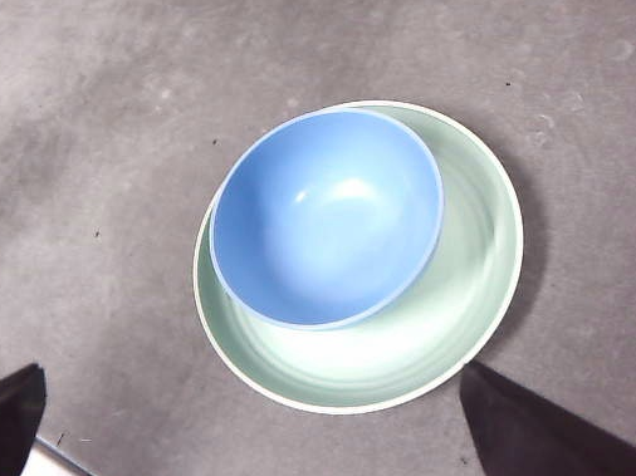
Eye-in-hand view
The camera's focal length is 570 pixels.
What's the approach distance from the fingertips to the plate at pixel <469, 284>, in mm?

~186 mm.

To grab the plate at pixel <469, 284>, do I steer left or right?

Right.

What's the depth of the bowl at pixel <324, 219> in this frame, in mm?

~376 mm.

How big is the sideways gap from the hand to the bowl at pixel <324, 219>, and which way, in mm?

Right: 48 mm.

